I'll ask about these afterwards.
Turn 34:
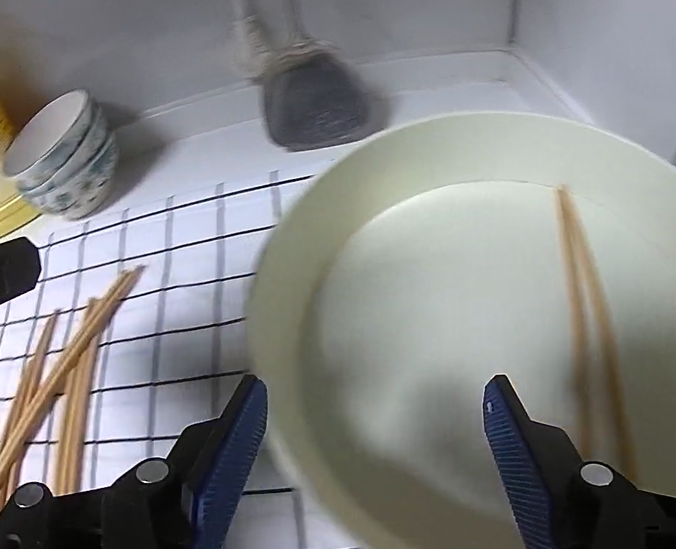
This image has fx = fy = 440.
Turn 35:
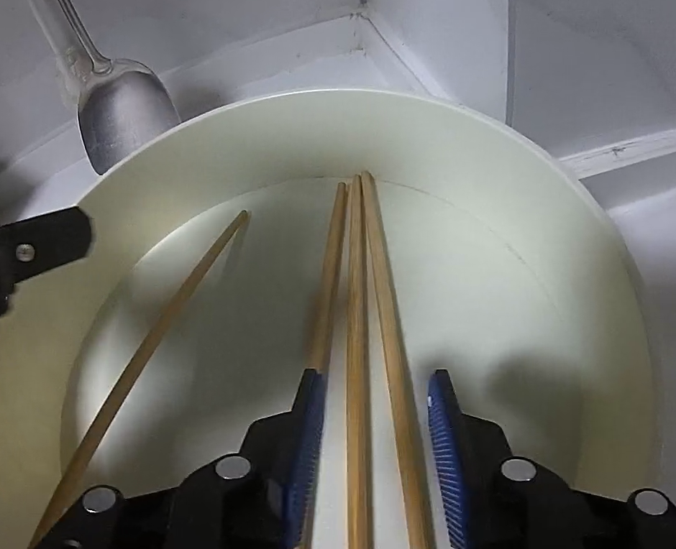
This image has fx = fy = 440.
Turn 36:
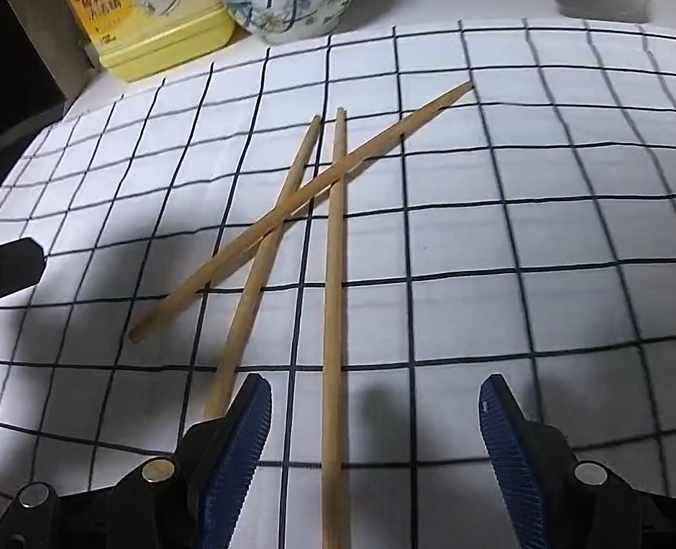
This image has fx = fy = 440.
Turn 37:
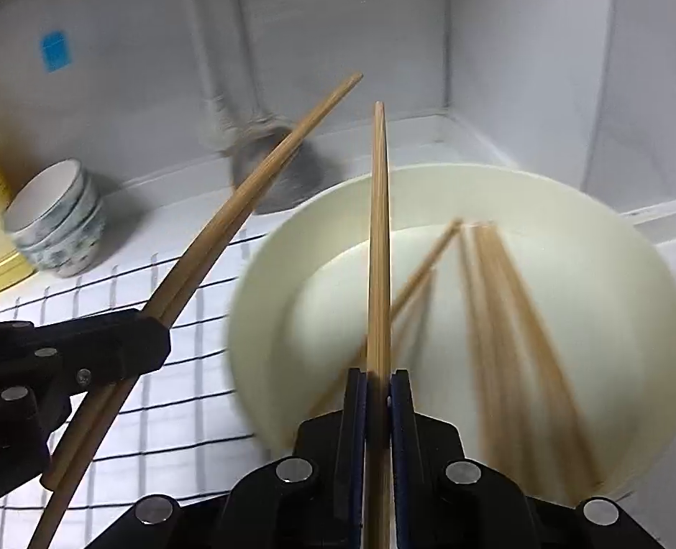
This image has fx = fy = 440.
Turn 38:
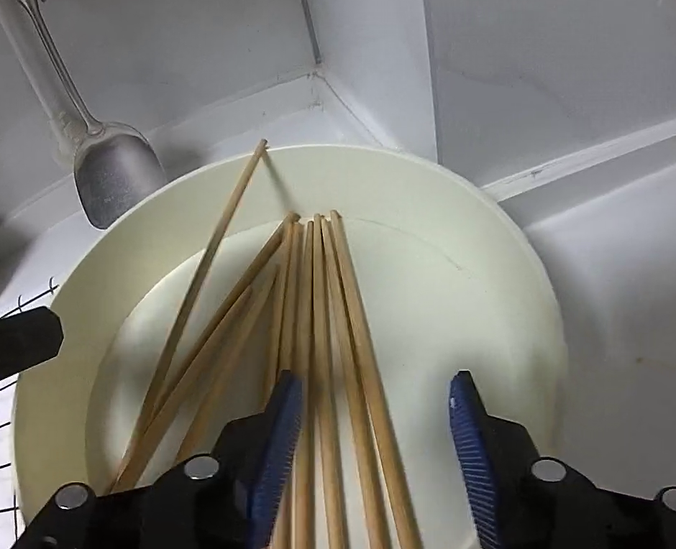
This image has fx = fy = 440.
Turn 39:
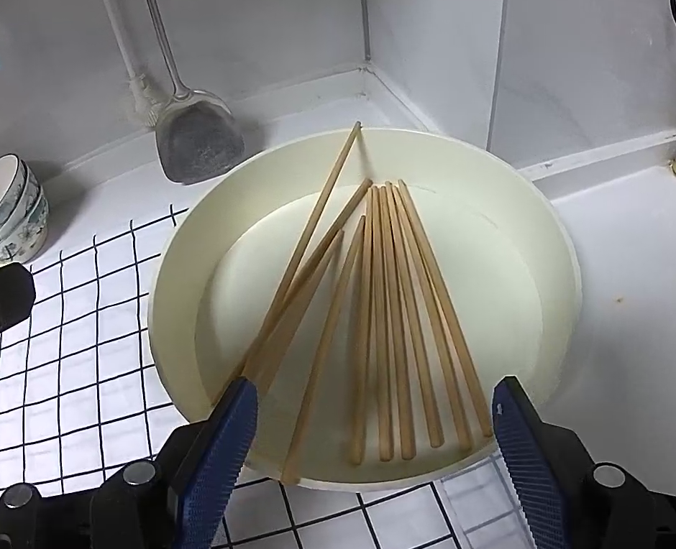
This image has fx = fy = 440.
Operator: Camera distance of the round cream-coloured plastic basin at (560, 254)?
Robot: Roughly 0.277 m from the viewpoint.
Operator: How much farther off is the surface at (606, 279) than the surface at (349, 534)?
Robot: It's 0.091 m farther away.
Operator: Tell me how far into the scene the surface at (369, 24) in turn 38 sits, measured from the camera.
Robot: About 0.262 m from the camera.
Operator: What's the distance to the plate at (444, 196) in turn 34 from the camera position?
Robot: 0.309 m.
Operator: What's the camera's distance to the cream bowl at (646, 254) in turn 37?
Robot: It's about 0.255 m away.
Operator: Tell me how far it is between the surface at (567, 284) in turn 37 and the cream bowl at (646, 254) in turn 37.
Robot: I'd say 0.072 m.
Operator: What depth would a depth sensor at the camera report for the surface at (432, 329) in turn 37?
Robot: I'd estimate 0.306 m.
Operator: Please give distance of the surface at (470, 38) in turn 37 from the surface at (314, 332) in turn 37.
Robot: Straight line: 0.357 m.
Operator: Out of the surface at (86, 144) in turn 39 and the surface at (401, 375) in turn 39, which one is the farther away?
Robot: I think the surface at (86, 144) in turn 39.
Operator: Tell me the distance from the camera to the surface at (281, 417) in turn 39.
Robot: About 0.286 m from the camera.
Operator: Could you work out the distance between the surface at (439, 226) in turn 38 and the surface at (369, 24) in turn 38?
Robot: Roughly 0.145 m.
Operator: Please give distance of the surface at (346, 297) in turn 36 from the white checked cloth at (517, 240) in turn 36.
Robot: About 0.081 m, straight-line.
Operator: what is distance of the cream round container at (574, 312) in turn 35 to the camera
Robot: The depth is 0.163 m.
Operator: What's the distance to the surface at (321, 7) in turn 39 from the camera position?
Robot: Maybe 0.459 m.
